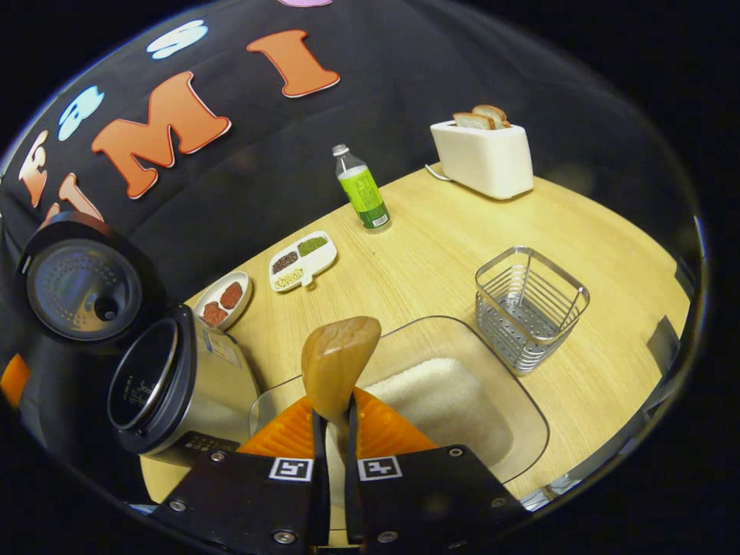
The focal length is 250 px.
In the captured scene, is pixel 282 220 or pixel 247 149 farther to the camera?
pixel 282 220

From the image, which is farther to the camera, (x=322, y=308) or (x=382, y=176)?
(x=382, y=176)

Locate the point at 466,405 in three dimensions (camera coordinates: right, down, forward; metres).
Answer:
(0.099, 0.137, 0.196)

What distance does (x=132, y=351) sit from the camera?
229 mm

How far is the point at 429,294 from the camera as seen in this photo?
345mm

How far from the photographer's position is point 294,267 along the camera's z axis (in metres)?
0.505

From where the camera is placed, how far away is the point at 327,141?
0.548 metres

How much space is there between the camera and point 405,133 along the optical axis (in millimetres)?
595

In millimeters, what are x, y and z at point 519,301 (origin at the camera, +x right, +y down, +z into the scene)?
(189, 31, 269)

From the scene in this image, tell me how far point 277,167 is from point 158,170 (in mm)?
334

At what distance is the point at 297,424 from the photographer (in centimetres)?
9.2

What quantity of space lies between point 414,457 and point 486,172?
1.582ft

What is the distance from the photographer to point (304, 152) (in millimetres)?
548

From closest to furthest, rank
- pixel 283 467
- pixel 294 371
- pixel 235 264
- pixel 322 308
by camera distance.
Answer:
pixel 283 467 → pixel 294 371 → pixel 322 308 → pixel 235 264

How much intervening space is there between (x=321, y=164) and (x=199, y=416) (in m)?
0.656

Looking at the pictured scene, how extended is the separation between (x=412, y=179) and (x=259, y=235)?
1.563 ft

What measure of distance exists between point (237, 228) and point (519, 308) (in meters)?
0.682

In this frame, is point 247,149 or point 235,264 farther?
point 235,264

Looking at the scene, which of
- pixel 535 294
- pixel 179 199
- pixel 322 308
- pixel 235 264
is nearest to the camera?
pixel 535 294

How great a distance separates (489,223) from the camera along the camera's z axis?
408mm

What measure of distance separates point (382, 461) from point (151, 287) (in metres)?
0.367

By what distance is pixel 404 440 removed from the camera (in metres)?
0.083

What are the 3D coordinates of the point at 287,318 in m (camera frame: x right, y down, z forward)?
(-0.145, 0.084, 0.416)
